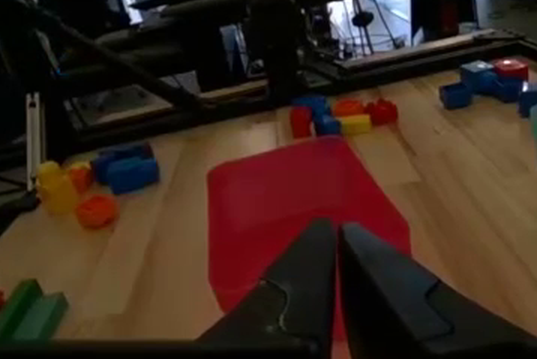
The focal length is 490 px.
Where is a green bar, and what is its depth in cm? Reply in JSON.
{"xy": [26, 293], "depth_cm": 39.7}
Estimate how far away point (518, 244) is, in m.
0.366
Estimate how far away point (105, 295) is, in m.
0.415
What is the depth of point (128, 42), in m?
1.142
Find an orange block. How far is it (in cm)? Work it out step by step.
Position in the image: (96, 212)
Opposite edges: (79, 221), (115, 203)
Size in pixels = √((115 − 79)² + (221 − 203)²) = 40 px
True size ≈ 4.2 cm
Depth = focal length × true size / size in pixels = 490 × 4.2 / 40 = 51.5 cm
